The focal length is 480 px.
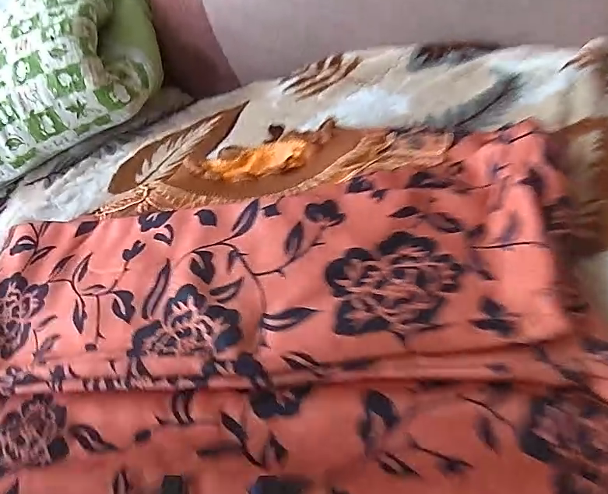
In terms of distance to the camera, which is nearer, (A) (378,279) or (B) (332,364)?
(B) (332,364)

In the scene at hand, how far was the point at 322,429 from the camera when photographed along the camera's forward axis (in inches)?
8.07

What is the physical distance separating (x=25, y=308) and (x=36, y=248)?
0.204 feet

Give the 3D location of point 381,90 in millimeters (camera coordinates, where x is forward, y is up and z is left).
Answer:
(446, 154, -79)

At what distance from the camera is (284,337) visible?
0.793 feet

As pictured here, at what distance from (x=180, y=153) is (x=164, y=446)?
0.324 meters

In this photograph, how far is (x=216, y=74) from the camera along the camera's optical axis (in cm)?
58.4

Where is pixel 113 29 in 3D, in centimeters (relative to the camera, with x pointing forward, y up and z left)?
(54.2, 29.5, 22.6)

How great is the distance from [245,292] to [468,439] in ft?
0.488

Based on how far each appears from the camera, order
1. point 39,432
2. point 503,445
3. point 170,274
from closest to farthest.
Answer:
point 503,445
point 39,432
point 170,274

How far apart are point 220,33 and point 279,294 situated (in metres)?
0.421

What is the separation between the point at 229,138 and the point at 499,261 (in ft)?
0.980

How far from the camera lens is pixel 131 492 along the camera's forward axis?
0.646ft

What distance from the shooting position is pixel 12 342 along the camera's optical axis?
0.989 ft

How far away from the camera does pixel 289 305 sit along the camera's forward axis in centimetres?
25.8

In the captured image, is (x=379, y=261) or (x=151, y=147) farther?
(x=151, y=147)

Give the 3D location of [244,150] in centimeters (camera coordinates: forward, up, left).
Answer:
(40.7, 8.4, 4.9)

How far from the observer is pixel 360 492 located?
6.87 inches

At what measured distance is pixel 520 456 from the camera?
17.0 cm

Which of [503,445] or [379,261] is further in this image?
[379,261]

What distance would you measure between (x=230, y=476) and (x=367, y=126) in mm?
307

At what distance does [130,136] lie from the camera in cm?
53.0

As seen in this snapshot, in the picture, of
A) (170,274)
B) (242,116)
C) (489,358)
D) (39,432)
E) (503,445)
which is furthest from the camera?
(242,116)
